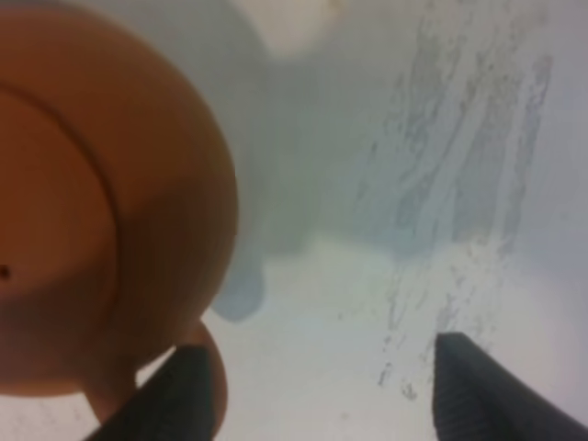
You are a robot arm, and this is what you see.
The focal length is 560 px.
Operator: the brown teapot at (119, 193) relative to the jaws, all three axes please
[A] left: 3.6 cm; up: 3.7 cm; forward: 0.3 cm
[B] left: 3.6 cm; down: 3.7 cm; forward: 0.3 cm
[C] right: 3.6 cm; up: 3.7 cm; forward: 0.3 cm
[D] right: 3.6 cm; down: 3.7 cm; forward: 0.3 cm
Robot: A
